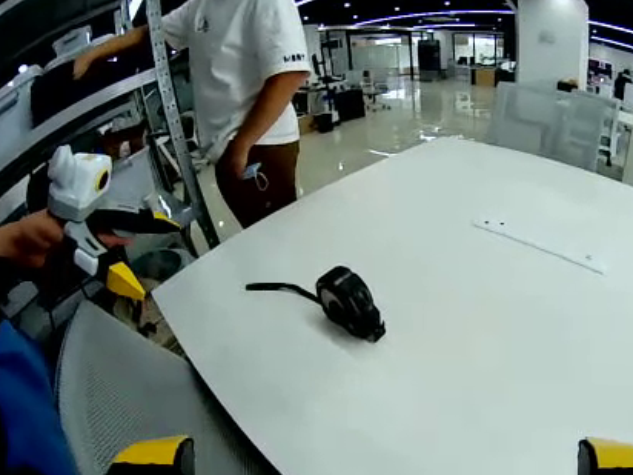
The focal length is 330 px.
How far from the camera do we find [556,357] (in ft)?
1.058

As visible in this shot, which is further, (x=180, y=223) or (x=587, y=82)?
(x=587, y=82)

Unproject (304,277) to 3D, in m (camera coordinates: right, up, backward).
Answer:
(-0.021, -0.072, -0.588)

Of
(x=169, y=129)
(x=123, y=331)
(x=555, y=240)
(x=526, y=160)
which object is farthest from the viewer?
(x=169, y=129)

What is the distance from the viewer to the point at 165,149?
426.3 cm

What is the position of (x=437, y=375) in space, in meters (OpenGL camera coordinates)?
(0.146, -0.170, -0.356)

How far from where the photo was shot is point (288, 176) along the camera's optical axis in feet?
3.680

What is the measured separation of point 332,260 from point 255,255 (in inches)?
7.03

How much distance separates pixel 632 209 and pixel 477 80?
6437 millimetres

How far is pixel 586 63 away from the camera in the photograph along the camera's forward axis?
365.9cm

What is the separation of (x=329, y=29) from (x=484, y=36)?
3170mm

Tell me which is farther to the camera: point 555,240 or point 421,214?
point 421,214

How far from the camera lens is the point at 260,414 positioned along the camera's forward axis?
1.193ft

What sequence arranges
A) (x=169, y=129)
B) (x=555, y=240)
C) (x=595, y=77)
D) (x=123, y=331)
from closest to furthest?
(x=123, y=331)
(x=555, y=240)
(x=169, y=129)
(x=595, y=77)

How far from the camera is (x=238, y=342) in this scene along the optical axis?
0.484 m

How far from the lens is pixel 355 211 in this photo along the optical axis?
772mm

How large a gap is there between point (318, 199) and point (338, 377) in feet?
1.837

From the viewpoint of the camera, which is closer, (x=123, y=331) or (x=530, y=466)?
(x=530, y=466)

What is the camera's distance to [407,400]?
1.105 feet

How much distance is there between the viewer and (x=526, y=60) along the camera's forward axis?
14.399 feet

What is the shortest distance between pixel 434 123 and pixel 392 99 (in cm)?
186.8

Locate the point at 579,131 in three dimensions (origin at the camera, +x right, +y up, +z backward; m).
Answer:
(0.935, 0.452, -0.876)

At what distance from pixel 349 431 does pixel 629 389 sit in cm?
37.8
